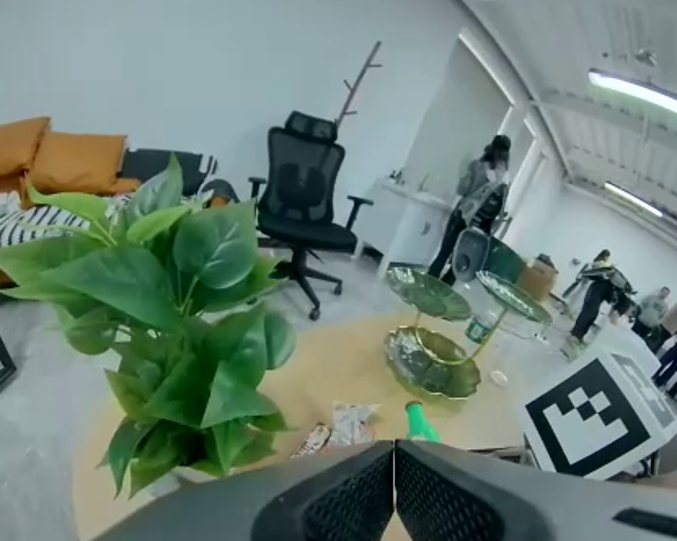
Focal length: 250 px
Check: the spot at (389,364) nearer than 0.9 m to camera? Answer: Yes.
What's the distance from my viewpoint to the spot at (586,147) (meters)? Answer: 2.81 m.
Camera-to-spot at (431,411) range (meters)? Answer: 0.41 m.
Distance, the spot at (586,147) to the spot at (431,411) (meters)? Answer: 5.25 m.
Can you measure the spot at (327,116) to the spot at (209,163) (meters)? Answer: 0.91 m.
